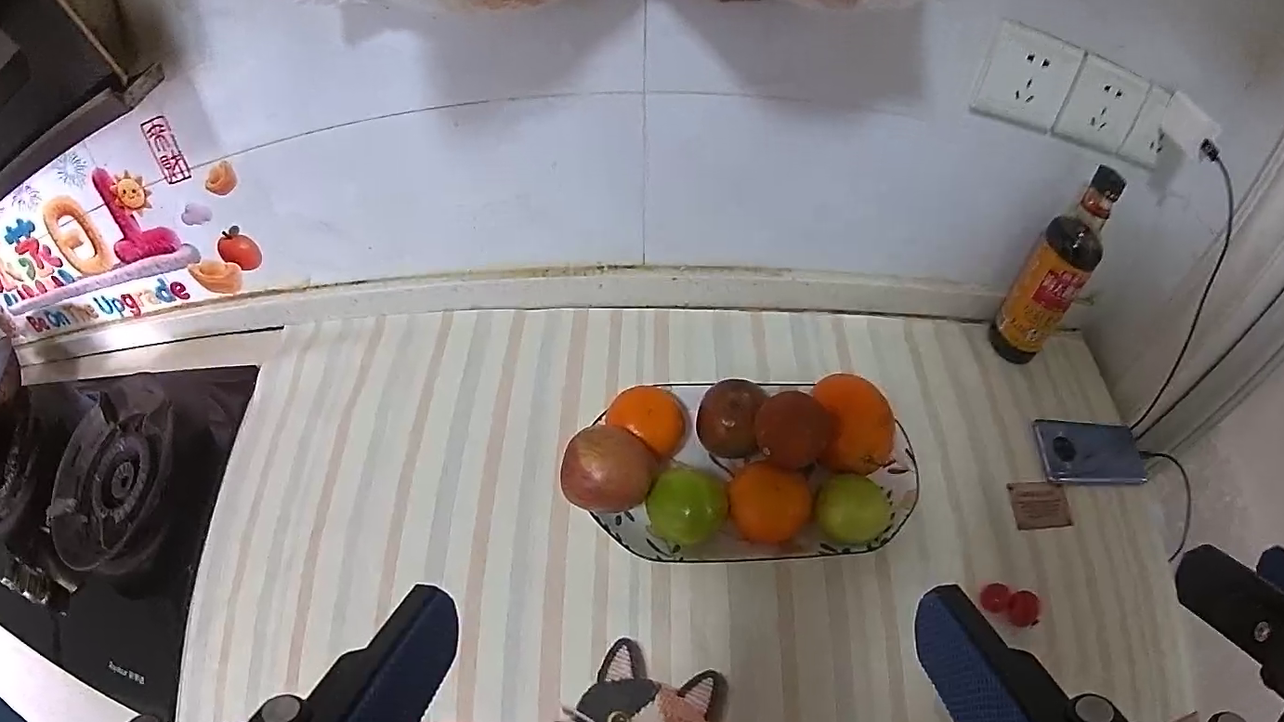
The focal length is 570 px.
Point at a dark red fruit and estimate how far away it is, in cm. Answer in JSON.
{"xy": [733, 417], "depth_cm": 43.2}
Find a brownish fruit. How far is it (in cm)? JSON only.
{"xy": [793, 429], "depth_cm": 39.2}
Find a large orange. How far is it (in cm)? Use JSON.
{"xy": [857, 422], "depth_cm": 41.6}
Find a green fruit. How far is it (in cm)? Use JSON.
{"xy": [687, 505], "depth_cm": 39.8}
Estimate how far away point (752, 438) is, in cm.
43.7
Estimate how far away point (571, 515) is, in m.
0.450
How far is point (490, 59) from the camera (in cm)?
33.9
